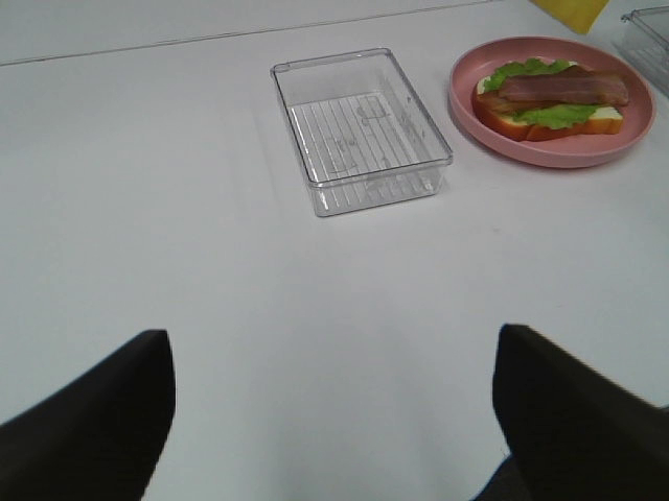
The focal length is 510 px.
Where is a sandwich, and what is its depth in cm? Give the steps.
Position in the image: (533, 99)
Endpoints: (471, 99), (628, 99)
Apparent size = 628 - 471 = 157 px
Actual size ≈ 15.9 cm
Distance = focal length * actual size / apparent size = 510 * 15.9 / 157 = 51.6 cm
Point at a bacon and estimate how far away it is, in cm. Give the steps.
Position in the image: (577, 86)
Endpoints: (503, 82), (624, 86)
Apparent size = sqrt((624 - 503)^2 + (86 - 82)^2) = 121 px
Actual size ≈ 12.7 cm
Distance = focal length * actual size / apparent size = 510 * 12.7 / 121 = 53.5 cm
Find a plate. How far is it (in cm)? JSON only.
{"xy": [572, 151], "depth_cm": 52.3}
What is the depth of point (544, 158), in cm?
49.9
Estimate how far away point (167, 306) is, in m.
0.413
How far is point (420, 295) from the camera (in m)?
0.419
